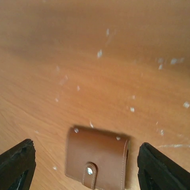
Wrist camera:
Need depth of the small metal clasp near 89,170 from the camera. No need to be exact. 0.23 m
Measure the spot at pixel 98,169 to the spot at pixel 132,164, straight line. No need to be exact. 0.05 m
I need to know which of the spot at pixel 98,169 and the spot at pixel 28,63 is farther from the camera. the spot at pixel 28,63
